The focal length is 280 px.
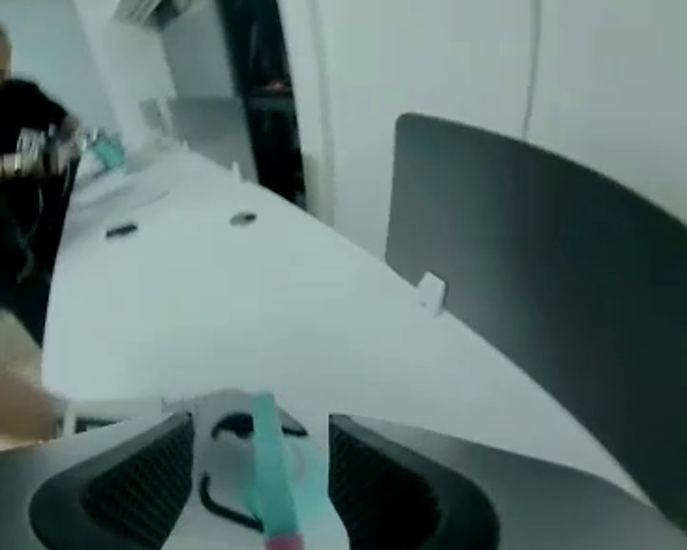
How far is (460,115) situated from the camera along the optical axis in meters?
0.480

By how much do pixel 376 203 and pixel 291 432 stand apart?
0.622m

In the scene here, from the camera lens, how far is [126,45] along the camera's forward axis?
4.719 ft

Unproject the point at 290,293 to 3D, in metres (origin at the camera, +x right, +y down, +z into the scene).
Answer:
(-0.084, 0.030, 0.444)

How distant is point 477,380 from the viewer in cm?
34.8

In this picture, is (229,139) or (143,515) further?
(229,139)

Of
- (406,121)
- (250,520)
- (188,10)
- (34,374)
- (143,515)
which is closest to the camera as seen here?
(143,515)

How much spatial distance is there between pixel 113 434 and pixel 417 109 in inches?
25.18

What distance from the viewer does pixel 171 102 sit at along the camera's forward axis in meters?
0.910

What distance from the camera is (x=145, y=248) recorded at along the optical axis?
1.736ft

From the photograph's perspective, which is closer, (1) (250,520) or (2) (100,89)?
(1) (250,520)

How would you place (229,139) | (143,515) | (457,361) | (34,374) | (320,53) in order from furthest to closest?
(34,374) → (229,139) → (320,53) → (457,361) → (143,515)

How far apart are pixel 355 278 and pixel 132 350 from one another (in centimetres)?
37.4

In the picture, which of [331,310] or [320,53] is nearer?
[331,310]

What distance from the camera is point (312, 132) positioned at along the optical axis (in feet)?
2.389

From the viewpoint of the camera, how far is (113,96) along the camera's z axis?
1.566m

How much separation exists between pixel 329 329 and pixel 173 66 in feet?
8.495

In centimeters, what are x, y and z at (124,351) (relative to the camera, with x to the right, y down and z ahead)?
(-32.3, 12.3, 33.6)

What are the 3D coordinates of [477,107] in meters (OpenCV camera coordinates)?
(0.246, -0.280, 0.454)

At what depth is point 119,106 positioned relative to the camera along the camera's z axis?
5.375ft

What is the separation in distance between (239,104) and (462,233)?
551 millimetres

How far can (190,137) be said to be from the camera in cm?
95.4

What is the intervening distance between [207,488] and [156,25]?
2.957 m
